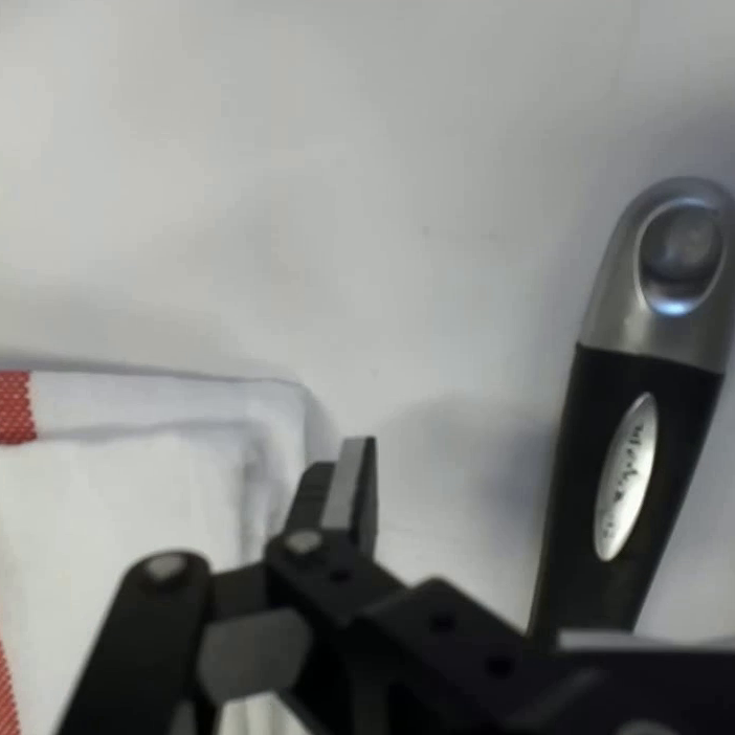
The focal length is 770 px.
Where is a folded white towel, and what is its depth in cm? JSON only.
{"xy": [113, 522], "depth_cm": 17.7}
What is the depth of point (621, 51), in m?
0.142
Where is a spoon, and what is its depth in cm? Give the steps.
Position in the image: (652, 388)
Edge pixels: (566, 398), (708, 430)
Span in pixels = √((708 - 566)² + (430 - 398)²) = 146 px
Physical span ≈ 3.0 cm
Distance = focal length · physical span / span in pixels = 770 · 3.0 / 146 = 15.8 cm
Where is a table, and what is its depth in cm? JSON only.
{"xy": [187, 208], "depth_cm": 17.7}
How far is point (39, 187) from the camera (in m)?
0.184
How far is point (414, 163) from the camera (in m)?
0.161
